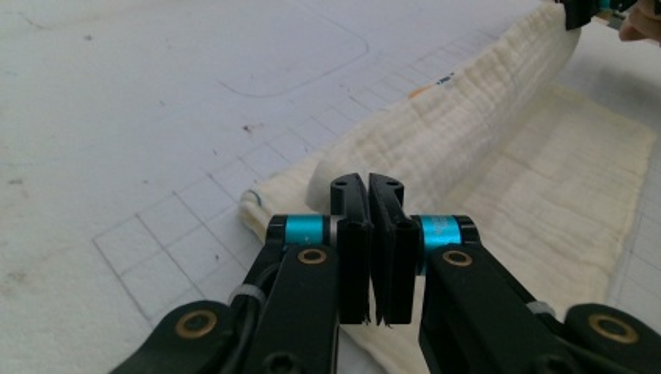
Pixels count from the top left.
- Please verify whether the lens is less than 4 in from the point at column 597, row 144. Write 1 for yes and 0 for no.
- 0
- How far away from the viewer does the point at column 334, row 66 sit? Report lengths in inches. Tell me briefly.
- Close to 10.8 in.
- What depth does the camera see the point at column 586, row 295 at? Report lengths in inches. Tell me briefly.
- Estimated at 6.5 in.
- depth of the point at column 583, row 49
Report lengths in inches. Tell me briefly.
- 14.9 in, roughly.
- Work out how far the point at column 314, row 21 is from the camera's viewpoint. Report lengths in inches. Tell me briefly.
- That's 12.8 in.
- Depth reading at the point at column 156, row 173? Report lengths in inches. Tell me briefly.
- The point at column 156, row 173 sits about 6.9 in away.
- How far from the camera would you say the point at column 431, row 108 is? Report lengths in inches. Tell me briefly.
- About 7.2 in.
